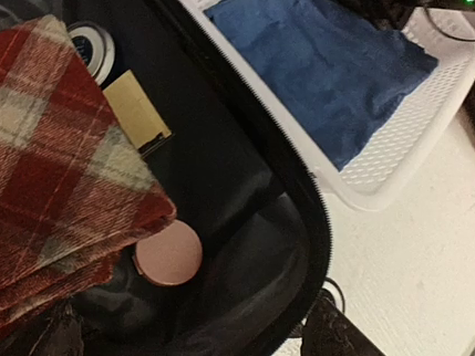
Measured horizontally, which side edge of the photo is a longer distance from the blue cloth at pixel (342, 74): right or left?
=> left
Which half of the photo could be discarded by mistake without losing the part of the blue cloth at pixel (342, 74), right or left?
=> left
